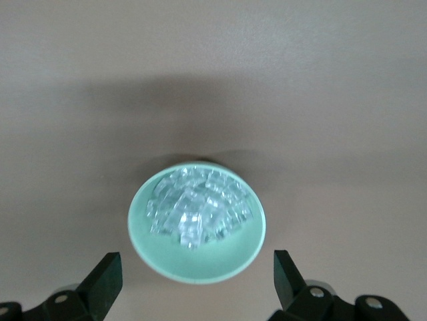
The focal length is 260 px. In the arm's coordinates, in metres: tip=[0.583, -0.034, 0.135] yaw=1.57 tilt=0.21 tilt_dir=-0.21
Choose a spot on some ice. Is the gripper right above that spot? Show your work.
Ice: pixel (197, 207)
Going straight down, the gripper lands at: (208, 187)
Error right in the picture ≈ -0.012 m
Error up in the picture ≈ -0.025 m
Picture right, in the arm's axes = (cos(yaw), sin(yaw)) = (cos(1.57), sin(1.57)) = (0.001, 1.000)
Picture up, in the arm's axes = (-sin(yaw), cos(yaw)) = (-1.000, 0.001)
Move = error right * picture right + error up * picture up = -0.012 * (0.001, 1.000) + (-0.025) * (-1.000, 0.001) = (0.025, -0.012) m
Goal = tip + move = (0.583, -0.034) + (0.025, -0.012) = (0.608, -0.046) m
Length of the move = sqrt(0.025^2 + (-0.012)^2) = 0.028 m
Lined up (within 0.02 m)? 0.028 >= 0.02, so no
